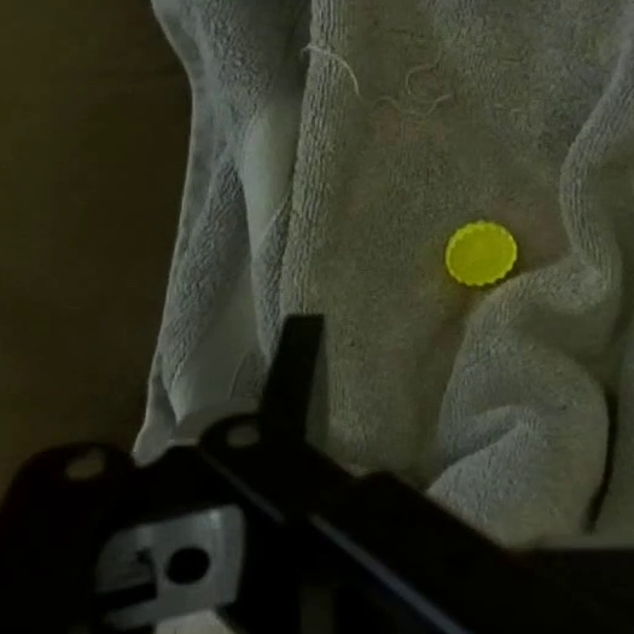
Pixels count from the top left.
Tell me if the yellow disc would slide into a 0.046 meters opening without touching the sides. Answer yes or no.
yes
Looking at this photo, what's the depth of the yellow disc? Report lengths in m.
About 0.387 meters.
